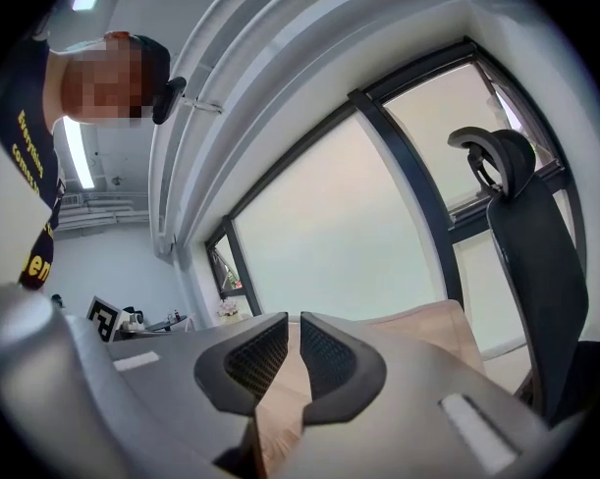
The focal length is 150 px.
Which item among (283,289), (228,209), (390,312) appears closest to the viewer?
(390,312)

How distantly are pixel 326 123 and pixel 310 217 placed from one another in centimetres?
62.3

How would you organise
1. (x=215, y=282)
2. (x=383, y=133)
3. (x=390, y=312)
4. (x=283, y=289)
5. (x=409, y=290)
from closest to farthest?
(x=383, y=133) < (x=409, y=290) < (x=390, y=312) < (x=283, y=289) < (x=215, y=282)

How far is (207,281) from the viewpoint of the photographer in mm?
1985

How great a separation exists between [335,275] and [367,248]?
0.924 feet

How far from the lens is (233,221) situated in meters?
1.63

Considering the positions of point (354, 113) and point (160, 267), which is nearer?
point (354, 113)

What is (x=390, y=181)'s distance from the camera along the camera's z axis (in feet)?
2.28

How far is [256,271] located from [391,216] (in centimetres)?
129.1

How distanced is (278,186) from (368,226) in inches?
29.94

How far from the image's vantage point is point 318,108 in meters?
0.69

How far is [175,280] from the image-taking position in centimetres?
229.1

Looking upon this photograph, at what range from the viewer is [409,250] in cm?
68.1

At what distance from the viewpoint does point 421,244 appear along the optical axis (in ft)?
2.09

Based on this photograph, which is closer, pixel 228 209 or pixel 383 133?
pixel 383 133

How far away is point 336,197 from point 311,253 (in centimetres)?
41.9

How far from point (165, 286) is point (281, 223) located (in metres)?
2.73

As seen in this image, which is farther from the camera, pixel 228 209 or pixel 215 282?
pixel 215 282

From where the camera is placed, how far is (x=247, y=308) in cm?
166.9

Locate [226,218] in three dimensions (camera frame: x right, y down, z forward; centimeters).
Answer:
(-84.8, -24.6, 160.3)

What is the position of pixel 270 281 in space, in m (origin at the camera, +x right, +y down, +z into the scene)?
(-0.280, 0.397, 1.369)

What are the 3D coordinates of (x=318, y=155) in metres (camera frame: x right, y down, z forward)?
(0.126, -0.564, 0.922)

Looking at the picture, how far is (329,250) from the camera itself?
0.96 meters
